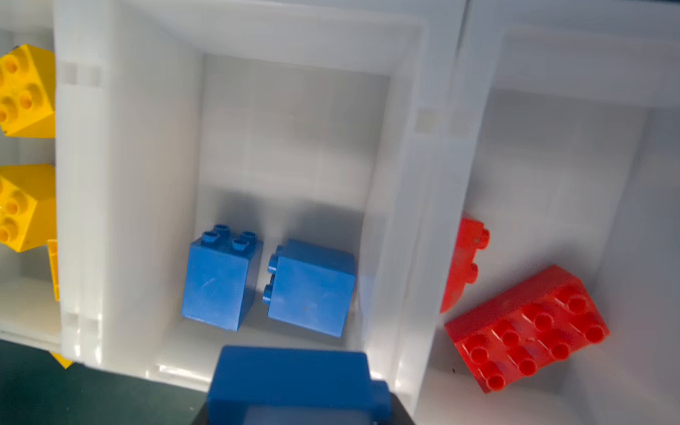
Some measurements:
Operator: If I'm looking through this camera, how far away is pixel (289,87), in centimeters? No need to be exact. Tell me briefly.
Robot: From where the picture was taken, pixel (289,87) is about 18 centimeters away.
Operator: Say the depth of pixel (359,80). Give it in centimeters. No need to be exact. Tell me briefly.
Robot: The estimated depth of pixel (359,80) from the camera is 18 centimeters.
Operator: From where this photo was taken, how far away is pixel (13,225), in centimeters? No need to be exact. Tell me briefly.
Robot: Pixel (13,225) sits 15 centimeters from the camera.
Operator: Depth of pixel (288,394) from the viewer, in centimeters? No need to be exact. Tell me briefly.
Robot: Relative to the camera, pixel (288,394) sits at a depth of 8 centimeters.
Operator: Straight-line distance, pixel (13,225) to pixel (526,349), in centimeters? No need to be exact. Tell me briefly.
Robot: Pixel (526,349) lies at a distance from pixel (13,225) of about 27 centimeters.
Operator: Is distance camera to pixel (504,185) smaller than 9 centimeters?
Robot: no
